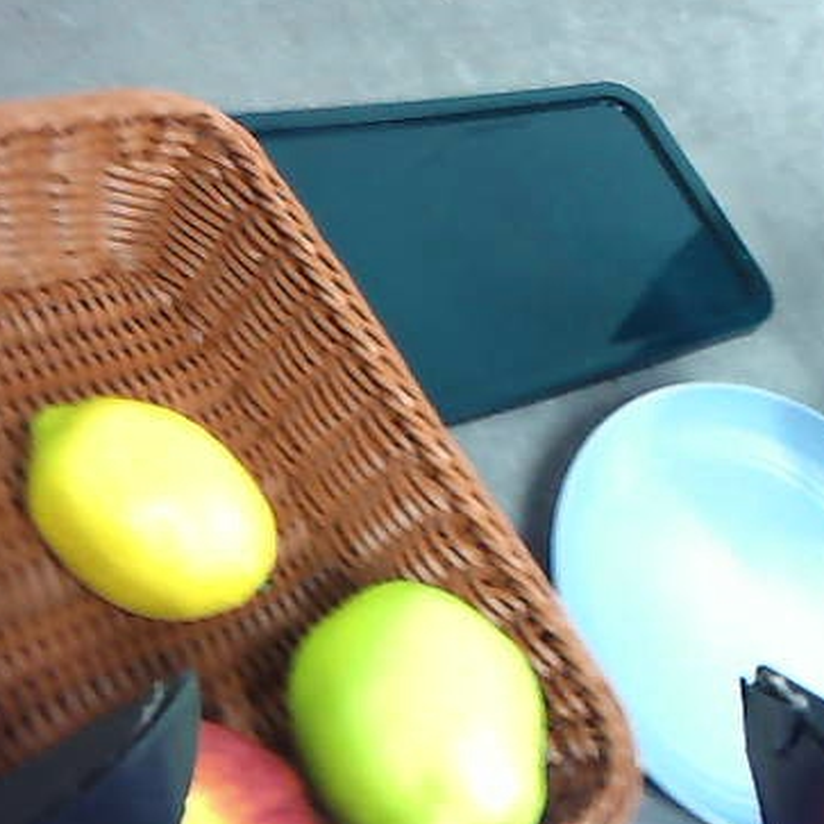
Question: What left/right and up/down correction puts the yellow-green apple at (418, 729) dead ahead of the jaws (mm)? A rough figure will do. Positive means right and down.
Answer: [-15, 80]

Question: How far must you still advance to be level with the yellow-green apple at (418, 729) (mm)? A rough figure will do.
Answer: 117

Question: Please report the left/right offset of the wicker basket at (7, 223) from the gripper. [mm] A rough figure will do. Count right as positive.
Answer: -159

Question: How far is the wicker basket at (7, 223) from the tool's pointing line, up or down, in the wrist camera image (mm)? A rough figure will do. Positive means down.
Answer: -35

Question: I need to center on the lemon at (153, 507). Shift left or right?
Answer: left

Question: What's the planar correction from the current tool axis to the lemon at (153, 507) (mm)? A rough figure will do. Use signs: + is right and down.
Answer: [-91, 33]

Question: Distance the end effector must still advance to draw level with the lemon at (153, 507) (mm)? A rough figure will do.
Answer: 156

